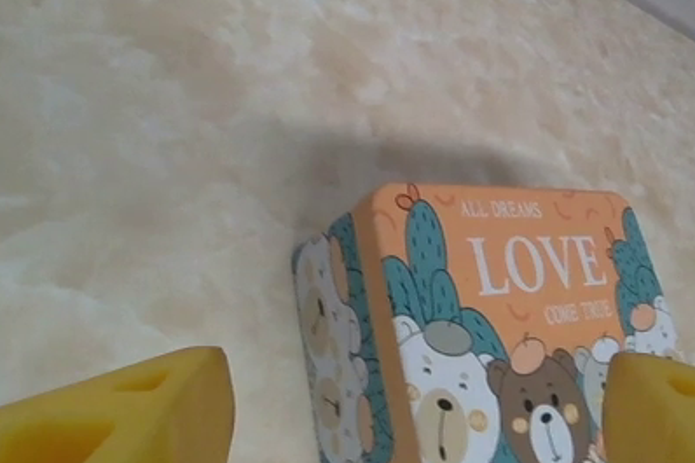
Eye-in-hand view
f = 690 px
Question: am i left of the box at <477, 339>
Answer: Yes.

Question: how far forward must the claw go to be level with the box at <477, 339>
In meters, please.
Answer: 0.14

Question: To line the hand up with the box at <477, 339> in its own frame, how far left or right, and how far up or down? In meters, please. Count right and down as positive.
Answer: 0.02, 0.12

